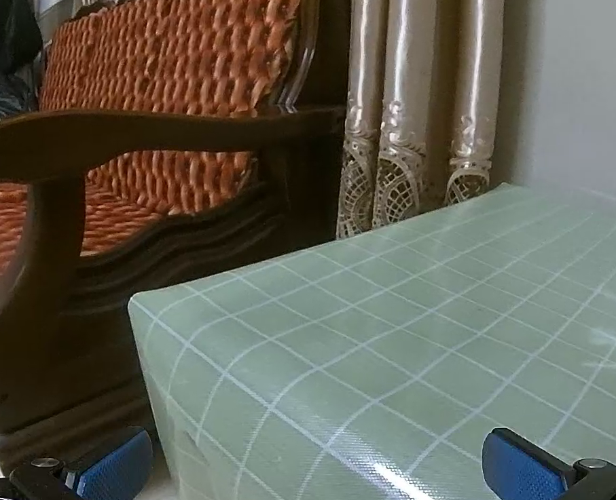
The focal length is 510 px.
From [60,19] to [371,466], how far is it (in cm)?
232.3

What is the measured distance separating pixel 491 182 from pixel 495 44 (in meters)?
0.214

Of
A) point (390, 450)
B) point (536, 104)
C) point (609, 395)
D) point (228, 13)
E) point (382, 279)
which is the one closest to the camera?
point (390, 450)

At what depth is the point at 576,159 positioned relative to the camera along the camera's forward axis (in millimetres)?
621

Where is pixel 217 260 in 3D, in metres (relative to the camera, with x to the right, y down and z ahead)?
(-0.129, 0.015, 0.724)

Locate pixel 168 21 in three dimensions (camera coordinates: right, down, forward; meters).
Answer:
(-0.313, -0.524, 1.042)

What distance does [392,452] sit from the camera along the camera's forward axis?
191mm

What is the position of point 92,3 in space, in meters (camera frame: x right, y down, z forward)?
(-0.746, -0.882, 1.521)

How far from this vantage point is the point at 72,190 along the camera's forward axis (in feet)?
1.741

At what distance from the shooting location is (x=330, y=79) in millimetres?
755

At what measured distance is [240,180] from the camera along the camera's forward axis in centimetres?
79.9

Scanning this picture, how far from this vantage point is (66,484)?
0.083 m

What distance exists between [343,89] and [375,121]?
0.134 meters

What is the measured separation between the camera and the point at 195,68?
922mm

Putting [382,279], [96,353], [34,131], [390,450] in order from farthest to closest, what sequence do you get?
[96,353]
[34,131]
[382,279]
[390,450]

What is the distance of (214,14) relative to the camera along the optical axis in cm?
89.8

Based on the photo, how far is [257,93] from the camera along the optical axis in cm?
78.1

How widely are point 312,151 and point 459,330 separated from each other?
1.677 ft

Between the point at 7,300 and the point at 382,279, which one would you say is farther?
the point at 7,300

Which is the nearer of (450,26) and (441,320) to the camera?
(441,320)

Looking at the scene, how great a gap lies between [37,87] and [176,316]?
1911 mm

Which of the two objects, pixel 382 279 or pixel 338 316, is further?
pixel 382 279

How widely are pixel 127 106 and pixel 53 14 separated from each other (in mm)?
1281
